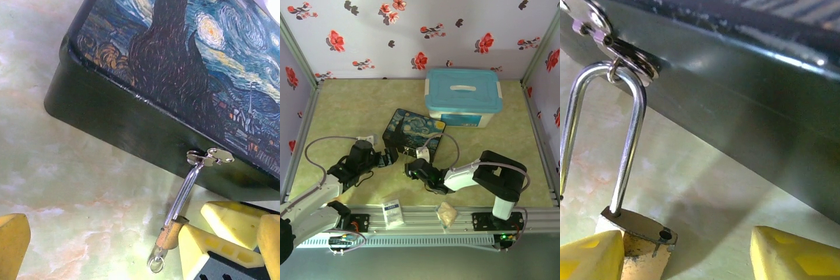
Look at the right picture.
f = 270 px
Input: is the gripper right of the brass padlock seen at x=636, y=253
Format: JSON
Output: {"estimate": true}
